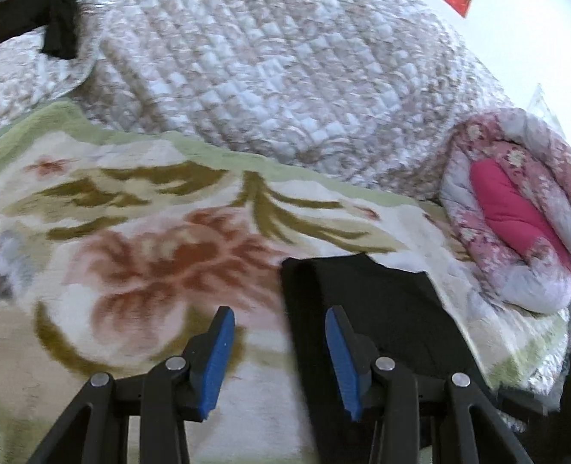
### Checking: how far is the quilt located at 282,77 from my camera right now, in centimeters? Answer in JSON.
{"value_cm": 43.3}

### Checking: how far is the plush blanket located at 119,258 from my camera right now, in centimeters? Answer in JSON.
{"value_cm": 20.8}

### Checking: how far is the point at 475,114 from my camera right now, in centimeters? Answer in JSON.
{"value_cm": 49.6}

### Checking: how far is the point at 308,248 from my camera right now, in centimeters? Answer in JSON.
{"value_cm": 31.7}

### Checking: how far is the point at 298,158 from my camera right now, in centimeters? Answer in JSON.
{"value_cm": 49.7}

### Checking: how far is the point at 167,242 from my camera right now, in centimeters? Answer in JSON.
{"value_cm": 24.7}

